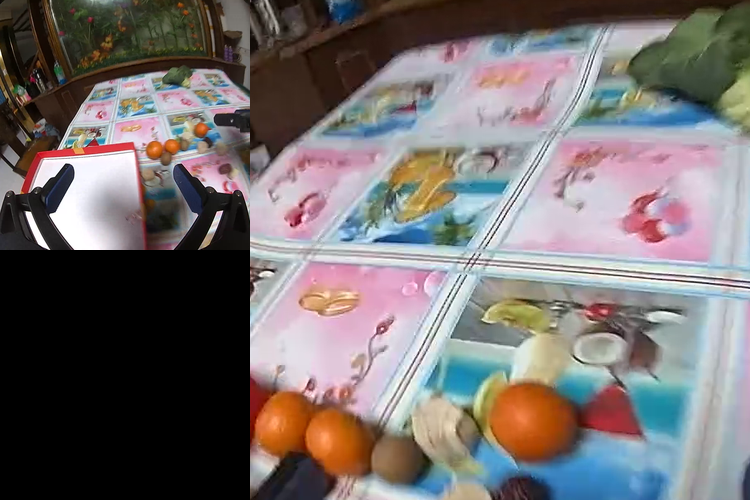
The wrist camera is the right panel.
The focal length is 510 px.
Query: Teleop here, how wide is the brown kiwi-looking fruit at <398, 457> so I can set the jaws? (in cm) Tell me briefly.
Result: Something like 2.4 cm.
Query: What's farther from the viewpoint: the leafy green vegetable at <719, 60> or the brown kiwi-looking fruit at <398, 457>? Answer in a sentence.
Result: The leafy green vegetable is the more distant one.
